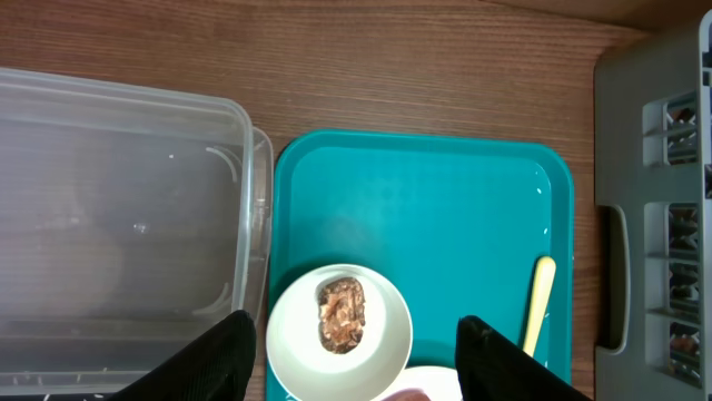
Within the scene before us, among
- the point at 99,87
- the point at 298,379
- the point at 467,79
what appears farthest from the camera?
the point at 467,79

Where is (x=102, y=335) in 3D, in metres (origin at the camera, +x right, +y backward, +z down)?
(-0.216, -0.304, 0.114)

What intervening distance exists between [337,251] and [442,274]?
0.351 ft

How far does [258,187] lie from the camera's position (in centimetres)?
32.8

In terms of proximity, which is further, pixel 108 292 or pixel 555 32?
pixel 555 32

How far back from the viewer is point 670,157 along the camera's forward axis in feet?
1.062

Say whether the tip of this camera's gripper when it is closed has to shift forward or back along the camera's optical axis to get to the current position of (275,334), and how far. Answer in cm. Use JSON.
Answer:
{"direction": "forward", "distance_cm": 19.0}

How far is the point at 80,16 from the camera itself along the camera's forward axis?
1.012 feet

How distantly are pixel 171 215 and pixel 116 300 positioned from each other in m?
0.085

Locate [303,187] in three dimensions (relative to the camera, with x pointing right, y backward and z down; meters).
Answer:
(-0.050, -0.335, -0.013)

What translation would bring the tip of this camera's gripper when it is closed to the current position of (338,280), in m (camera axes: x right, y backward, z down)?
(-0.015, -0.220, 0.035)

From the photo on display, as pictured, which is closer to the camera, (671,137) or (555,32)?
(671,137)

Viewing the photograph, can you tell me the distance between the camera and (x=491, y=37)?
0.375 meters

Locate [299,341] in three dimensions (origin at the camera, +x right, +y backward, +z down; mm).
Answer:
(-49, -308, 119)

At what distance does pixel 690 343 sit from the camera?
30.7 centimetres

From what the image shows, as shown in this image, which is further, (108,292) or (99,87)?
(108,292)

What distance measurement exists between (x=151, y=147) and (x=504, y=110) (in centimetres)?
34.2

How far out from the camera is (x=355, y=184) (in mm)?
344

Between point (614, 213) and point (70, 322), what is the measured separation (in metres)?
0.524

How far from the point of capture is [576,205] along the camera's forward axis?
390 millimetres

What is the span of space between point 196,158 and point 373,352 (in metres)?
0.232

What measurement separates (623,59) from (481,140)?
17.5 cm

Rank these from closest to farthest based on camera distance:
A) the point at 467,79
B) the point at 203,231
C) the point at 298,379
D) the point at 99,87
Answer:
1. the point at 99,87
2. the point at 298,379
3. the point at 203,231
4. the point at 467,79

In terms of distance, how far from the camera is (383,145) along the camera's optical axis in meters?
0.346

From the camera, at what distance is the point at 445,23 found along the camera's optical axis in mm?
366

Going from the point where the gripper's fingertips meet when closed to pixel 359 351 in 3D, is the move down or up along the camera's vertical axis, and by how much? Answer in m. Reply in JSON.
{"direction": "down", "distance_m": 0.099}

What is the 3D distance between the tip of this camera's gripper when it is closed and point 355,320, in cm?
23.4
